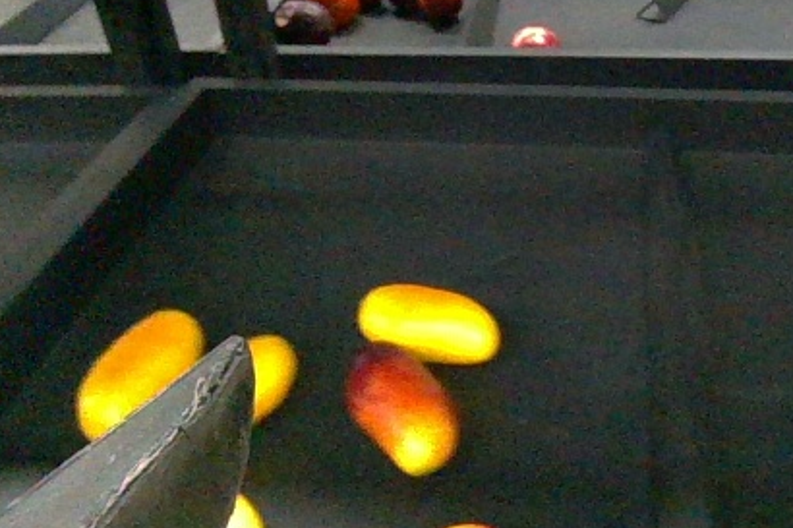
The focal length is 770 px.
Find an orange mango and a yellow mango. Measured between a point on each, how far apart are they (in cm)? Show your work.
Orange mango: at (138, 370), depth ≈ 58.3 cm
Yellow mango: at (428, 322), depth ≈ 63.0 cm
Offset across the image ≈ 21.9 cm
Depth offset = 63.0 − 58.3 = 4.7 cm
Total distance = √(offset across the image² + depth offset²) = √(21.9² + 4.7²) = 22.4 cm
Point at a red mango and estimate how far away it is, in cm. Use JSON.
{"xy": [401, 405], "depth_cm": 54.0}
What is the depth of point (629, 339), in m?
0.661
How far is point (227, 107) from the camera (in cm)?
94.8
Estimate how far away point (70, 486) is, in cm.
7.1
